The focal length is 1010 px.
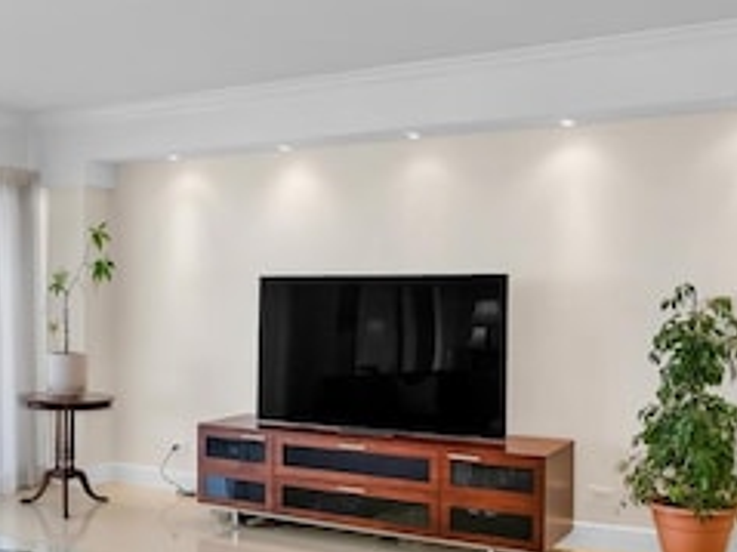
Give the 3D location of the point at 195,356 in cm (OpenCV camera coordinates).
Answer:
(-121, 55, 684)

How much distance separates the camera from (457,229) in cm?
608

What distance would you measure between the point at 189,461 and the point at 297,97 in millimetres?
2603

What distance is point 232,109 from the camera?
249 inches

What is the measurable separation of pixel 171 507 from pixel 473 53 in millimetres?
3337

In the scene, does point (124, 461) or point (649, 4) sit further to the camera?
point (124, 461)

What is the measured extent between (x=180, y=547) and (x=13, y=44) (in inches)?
111

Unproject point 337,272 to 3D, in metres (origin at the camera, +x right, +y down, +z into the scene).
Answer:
(-0.22, -0.02, 6.38)

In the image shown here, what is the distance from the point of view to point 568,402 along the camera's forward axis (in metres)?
5.77

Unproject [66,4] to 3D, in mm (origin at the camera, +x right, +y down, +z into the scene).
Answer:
(-1344, -1206, 4338)

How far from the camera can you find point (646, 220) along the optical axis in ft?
18.6

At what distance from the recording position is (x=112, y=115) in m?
6.68

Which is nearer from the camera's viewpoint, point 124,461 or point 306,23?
point 306,23

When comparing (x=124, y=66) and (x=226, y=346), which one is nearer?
(x=124, y=66)

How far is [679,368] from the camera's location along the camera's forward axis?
5.11 metres

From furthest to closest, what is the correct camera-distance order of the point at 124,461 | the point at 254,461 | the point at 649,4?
the point at 124,461
the point at 254,461
the point at 649,4

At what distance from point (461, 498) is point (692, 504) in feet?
3.47

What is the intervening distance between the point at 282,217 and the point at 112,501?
7.21 feet

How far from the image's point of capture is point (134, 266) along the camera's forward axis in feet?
23.2

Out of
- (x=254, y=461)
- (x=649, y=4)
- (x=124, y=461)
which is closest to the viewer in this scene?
(x=649, y=4)

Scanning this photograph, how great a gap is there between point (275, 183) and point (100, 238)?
133cm

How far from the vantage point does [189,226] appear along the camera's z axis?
687cm

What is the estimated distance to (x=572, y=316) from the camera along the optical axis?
228 inches
